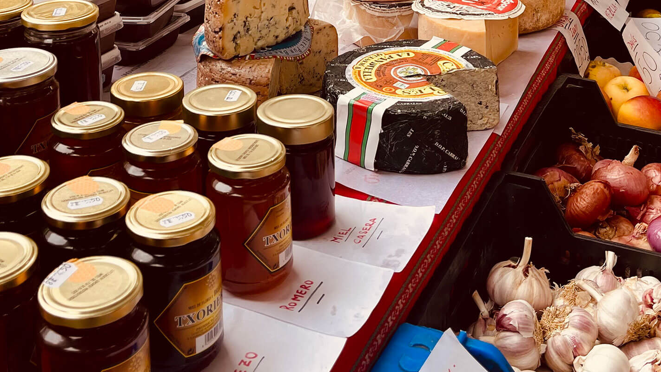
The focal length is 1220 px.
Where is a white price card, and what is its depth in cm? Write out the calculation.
Pixel: (320, 294)
Edges: (224, 302), (385, 288)
Apparent size = sqrt((385 - 224)^2 + (302 - 288)^2) = 162 px
Physical size: about 13.1 cm
Distance from the camera = focal length * physical size / apparent size = 1220 * 13.1 / 162 = 98.7 cm
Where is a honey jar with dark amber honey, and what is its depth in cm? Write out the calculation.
Pixel: (252, 211)
Edges: (245, 135), (259, 290)
Apparent size = sqrt((259 - 245)^2 + (290 - 135)^2) = 156 px
Physical size: about 12.0 cm
Distance from the camera = focal length * physical size / apparent size = 1220 * 12.0 / 156 = 93.8 cm
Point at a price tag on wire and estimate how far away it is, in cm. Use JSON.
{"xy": [646, 58], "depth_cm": 160.7}
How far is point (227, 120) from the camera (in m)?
0.988
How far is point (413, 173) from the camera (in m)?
1.173
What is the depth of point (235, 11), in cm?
117.7
